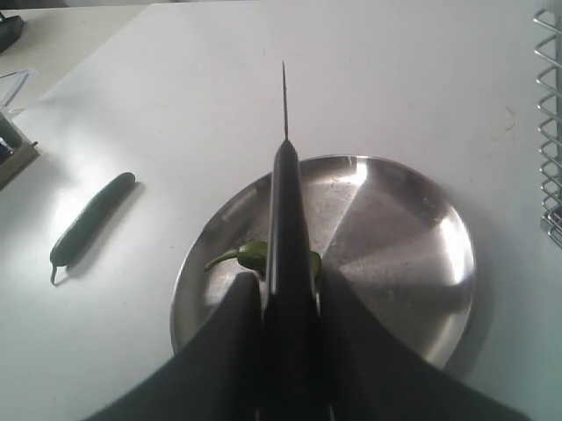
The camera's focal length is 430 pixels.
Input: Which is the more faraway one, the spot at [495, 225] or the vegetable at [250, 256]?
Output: the vegetable at [250, 256]
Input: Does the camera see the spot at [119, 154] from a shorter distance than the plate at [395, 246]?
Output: no
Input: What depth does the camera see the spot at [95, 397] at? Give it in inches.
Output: approximately 14.9 inches
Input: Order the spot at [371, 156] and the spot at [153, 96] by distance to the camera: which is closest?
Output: the spot at [371, 156]
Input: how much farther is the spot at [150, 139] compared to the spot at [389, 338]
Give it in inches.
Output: approximately 22.4 inches
